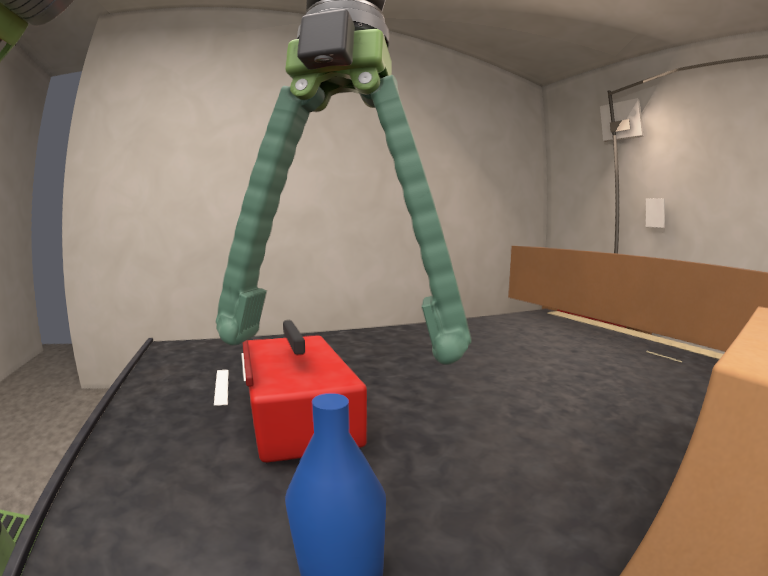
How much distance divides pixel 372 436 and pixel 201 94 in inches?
110.01

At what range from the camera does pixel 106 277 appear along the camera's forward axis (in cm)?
206.3

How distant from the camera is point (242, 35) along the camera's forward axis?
2.179 m

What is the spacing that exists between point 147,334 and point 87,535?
99.81 inches

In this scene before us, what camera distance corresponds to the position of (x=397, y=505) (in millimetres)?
393

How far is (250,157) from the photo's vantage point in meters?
2.419

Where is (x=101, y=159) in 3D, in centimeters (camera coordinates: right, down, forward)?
(-220.1, -100.1, 190.3)

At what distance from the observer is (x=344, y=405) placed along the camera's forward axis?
24.4 cm

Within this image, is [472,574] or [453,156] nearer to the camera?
[472,574]

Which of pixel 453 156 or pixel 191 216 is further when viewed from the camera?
pixel 453 156

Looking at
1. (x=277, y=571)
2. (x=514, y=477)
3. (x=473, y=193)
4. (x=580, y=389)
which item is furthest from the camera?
(x=473, y=193)

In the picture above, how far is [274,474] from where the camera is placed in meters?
0.442

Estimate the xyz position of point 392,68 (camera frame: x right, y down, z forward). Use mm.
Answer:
(80, -2057, 2766)

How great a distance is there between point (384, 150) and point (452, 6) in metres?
1.489

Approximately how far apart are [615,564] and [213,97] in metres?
3.138

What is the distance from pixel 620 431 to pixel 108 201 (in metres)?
3.122

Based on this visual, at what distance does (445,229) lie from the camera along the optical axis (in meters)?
3.227

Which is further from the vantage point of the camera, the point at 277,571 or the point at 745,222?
the point at 745,222

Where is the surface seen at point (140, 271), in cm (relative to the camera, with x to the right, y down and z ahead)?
(-187.7, -12.7, 218.4)

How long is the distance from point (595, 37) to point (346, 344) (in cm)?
352.0

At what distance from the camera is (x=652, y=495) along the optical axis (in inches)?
13.00

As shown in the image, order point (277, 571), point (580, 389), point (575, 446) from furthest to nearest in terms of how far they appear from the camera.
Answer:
point (580, 389)
point (575, 446)
point (277, 571)

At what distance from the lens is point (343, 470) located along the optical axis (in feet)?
0.775
